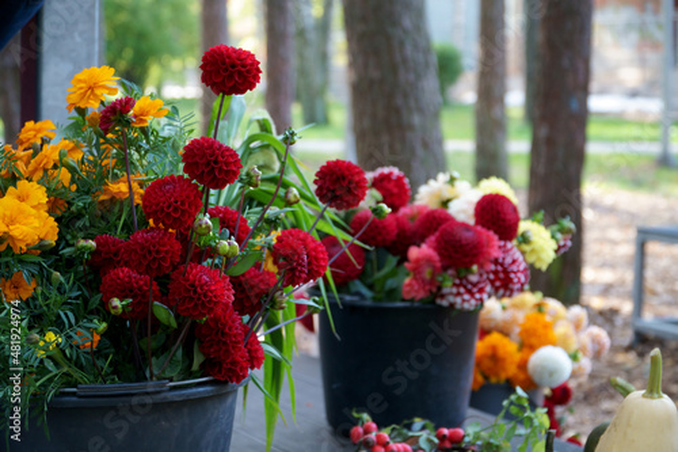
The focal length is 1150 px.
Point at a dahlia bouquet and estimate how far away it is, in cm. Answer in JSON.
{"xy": [442, 243], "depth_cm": 194.7}
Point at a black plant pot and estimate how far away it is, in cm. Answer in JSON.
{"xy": [396, 363], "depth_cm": 198.4}
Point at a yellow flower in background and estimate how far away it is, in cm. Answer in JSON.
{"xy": [91, 87], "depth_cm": 159.4}
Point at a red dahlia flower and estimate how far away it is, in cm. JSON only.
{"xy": [463, 246], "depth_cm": 192.4}
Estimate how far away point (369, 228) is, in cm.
204.1
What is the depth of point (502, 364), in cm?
245.5
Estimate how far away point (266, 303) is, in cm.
160.9
